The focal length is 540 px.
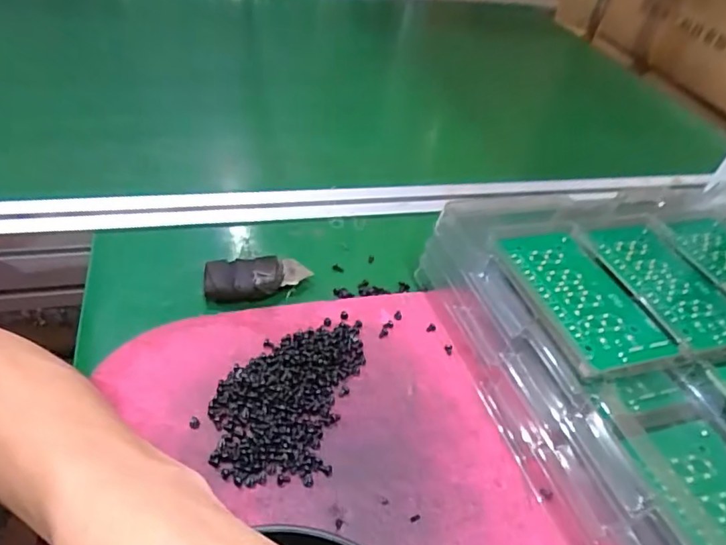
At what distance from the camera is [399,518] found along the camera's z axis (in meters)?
0.27

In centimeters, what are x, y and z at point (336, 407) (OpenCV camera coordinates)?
(-1.5, 7.6, 30.7)

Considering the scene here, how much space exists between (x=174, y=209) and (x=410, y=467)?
10.70 inches

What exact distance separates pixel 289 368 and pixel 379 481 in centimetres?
8.0

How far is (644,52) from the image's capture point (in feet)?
3.70

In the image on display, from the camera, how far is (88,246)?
40.6 centimetres

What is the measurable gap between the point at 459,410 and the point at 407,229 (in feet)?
0.56

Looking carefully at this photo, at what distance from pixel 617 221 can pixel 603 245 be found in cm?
3.6

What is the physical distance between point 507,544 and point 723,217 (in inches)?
12.38

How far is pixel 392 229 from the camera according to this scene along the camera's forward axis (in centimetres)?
44.1

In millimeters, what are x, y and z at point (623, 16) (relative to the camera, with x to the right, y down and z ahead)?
(559, -550, 1173)

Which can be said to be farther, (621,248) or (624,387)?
(621,248)

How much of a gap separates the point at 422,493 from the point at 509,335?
9.7 centimetres

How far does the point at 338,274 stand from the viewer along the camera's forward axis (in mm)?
400

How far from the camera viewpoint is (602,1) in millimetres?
1162

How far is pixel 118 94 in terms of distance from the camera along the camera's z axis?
0.55 m

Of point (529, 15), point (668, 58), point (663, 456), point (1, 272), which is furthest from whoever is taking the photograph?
point (668, 58)

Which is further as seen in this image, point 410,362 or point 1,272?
point 1,272

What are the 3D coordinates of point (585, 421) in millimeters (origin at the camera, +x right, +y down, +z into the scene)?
(110, 73, 273)

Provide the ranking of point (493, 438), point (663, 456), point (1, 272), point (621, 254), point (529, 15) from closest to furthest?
point (663, 456), point (493, 438), point (621, 254), point (1, 272), point (529, 15)

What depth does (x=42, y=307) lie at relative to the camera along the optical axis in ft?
1.44

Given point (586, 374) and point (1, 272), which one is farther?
point (1, 272)

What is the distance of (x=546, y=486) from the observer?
29.2 cm
